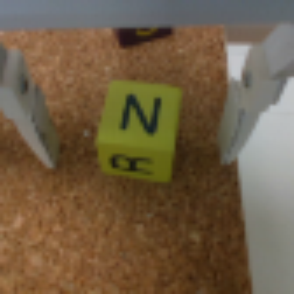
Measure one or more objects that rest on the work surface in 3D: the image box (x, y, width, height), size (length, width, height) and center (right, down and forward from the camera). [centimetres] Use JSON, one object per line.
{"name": "yellow letter cube", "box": [94, 80, 88, 102], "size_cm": [3.5, 3.5, 3.4], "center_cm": [-0.3, -0.6, 17.9]}

